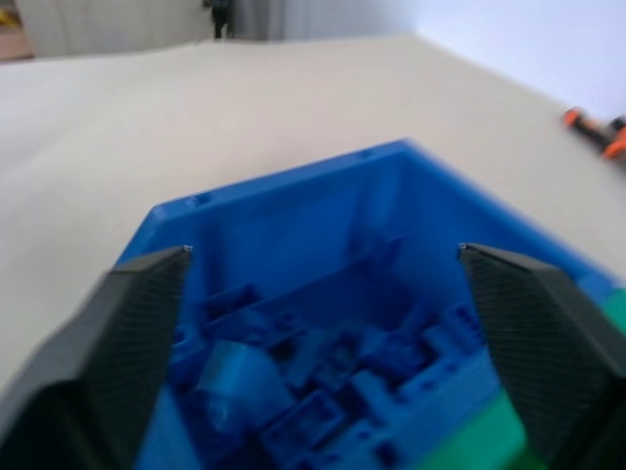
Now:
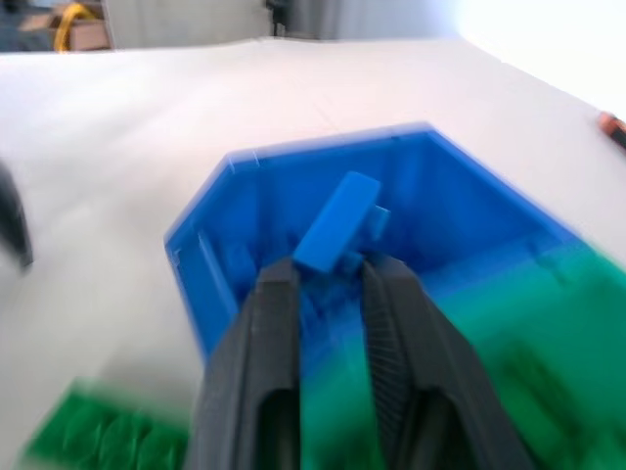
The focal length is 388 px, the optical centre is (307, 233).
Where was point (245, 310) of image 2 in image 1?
on the gripper
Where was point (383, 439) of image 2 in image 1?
on the gripper
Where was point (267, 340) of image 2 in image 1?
on the gripper
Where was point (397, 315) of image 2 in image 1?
on the gripper
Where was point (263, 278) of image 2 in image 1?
on the gripper
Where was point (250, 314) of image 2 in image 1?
on the gripper
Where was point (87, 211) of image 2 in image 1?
out of view
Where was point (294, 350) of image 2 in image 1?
on the gripper
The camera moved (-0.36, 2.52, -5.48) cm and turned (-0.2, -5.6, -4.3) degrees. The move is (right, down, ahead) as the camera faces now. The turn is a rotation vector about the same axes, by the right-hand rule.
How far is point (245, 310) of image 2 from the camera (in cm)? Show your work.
In image 1: it moves with the camera, so can't triangulate
Depth by eye ≈ 7.1 cm
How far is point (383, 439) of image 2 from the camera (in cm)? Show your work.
In image 1: it moves with the camera, so can't triangulate
Depth by eye ≈ 7.1 cm
